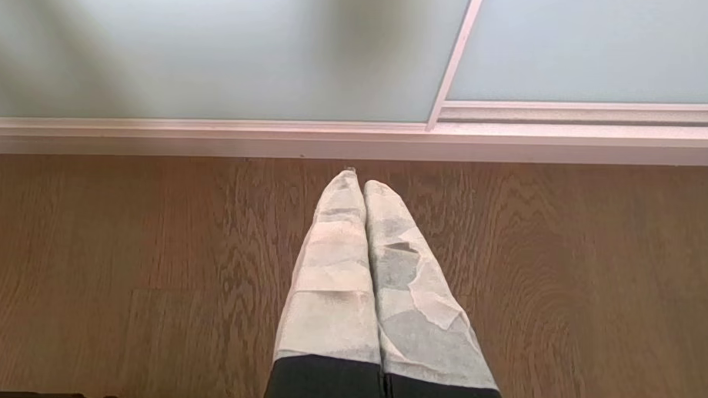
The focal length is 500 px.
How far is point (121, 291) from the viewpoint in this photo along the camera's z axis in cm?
69.6

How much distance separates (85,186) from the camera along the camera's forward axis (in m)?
0.76

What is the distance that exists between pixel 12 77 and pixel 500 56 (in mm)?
642

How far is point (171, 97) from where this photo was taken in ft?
2.22

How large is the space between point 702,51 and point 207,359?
740mm

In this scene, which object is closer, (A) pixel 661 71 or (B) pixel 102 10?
(B) pixel 102 10

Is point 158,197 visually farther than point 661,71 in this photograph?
Yes

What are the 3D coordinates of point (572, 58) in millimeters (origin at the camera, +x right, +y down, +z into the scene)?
(279, -180, 664)

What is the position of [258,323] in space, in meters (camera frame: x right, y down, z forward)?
(-0.136, 0.178, 0.693)

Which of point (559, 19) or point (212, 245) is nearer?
point (559, 19)

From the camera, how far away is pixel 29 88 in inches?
25.60

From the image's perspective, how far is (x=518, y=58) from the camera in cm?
66.1

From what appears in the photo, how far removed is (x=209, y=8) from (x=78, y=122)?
0.33m

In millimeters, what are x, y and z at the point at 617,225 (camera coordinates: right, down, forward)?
(403, 41, 791)

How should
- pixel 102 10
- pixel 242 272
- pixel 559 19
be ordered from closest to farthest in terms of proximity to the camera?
pixel 102 10 < pixel 559 19 < pixel 242 272

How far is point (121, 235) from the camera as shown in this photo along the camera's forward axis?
0.73 m

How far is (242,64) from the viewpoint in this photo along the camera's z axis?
2.043 feet

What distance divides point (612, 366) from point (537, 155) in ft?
1.07

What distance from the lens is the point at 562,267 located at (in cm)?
75.7

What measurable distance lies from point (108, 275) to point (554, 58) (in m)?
0.69

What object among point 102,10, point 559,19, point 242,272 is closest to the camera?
point 102,10

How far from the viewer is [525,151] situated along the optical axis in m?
0.79

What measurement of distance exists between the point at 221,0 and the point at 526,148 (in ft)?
1.65
